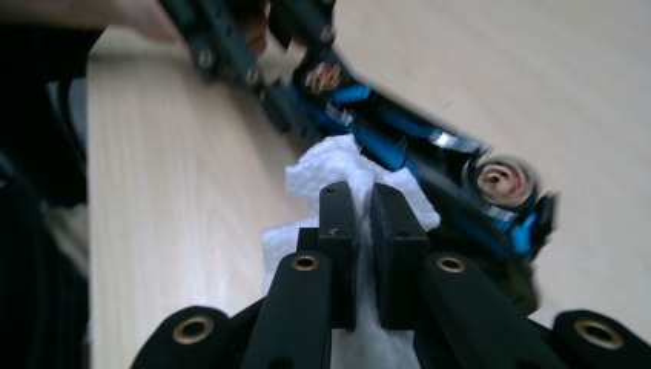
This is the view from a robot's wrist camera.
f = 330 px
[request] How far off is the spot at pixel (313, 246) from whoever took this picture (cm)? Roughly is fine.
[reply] 8 cm or so.
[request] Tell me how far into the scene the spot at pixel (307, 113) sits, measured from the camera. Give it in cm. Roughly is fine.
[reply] About 17 cm from the camera.
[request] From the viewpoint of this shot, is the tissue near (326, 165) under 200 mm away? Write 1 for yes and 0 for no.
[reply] 1
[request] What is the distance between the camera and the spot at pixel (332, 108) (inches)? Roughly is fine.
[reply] Around 6 in.
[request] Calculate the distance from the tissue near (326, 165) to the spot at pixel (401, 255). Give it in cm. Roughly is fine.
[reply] They're about 5 cm apart.
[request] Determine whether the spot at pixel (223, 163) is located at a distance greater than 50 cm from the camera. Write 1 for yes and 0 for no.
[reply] 0
